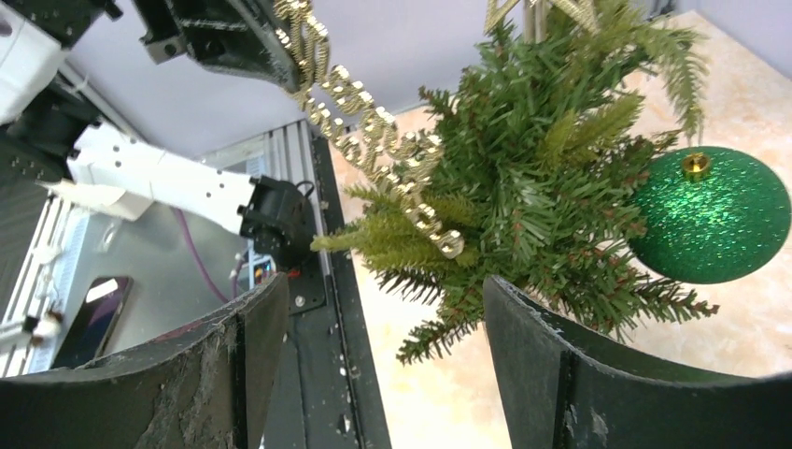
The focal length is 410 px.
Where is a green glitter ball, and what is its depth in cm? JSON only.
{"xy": [718, 217], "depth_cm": 19.6}
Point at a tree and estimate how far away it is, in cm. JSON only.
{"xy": [540, 173], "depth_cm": 22.7}
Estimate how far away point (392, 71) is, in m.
0.766
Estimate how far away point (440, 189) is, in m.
0.278
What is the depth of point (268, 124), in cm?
79.9
